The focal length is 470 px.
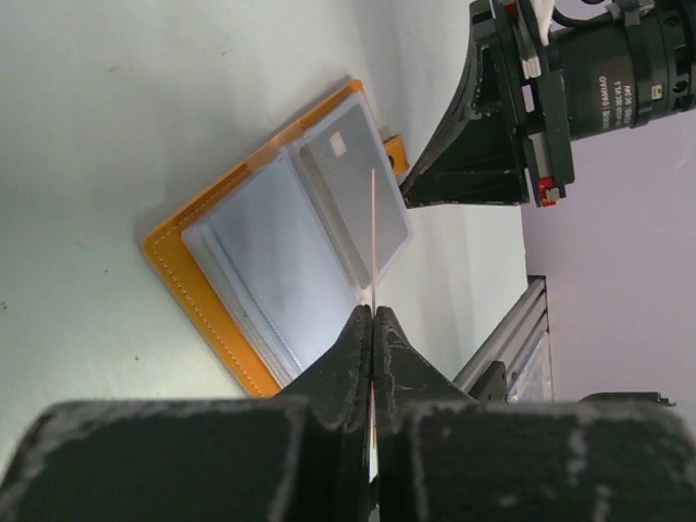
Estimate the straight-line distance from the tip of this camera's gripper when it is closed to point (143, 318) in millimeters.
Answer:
80

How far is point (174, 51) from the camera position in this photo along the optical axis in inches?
6.92

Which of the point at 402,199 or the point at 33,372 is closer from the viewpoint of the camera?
the point at 33,372

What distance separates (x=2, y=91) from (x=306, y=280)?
0.124 metres

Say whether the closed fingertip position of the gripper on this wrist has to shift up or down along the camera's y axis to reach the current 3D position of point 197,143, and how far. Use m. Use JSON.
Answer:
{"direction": "up", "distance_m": 0.064}

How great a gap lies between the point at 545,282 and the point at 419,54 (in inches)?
15.53

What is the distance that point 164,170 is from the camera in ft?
0.563

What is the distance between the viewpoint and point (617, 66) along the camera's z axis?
205 mm

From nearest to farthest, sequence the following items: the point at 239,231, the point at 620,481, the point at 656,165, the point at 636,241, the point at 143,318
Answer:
1. the point at 620,481
2. the point at 143,318
3. the point at 239,231
4. the point at 656,165
5. the point at 636,241

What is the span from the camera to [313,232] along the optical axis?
0.725ft

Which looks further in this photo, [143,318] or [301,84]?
[301,84]

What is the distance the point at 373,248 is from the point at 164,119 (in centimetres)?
12.6

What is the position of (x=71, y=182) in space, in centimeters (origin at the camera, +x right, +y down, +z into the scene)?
(-8.4, -2.4, 14.7)

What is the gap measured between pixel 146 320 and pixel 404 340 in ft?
0.322

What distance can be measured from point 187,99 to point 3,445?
0.125 m

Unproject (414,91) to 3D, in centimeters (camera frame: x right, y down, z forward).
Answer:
(4.8, -11.9, 32.6)

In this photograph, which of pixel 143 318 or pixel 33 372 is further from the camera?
pixel 143 318

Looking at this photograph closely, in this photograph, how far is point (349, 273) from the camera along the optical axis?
0.797ft

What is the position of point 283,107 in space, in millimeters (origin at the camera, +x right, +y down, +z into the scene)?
(-30, -72, 221)

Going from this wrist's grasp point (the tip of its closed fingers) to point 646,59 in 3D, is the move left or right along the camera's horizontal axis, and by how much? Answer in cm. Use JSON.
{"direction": "right", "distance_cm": 12.6}

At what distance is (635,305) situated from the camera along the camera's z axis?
1.828ft

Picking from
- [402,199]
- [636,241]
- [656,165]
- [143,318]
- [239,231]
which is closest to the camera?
[143,318]

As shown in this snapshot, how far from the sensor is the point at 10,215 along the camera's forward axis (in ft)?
0.441

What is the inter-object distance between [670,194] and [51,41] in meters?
0.577

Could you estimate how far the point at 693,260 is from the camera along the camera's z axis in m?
0.507

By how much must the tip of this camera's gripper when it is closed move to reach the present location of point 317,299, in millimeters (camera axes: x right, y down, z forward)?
(-23, 0, 72)

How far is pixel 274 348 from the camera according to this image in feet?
0.647
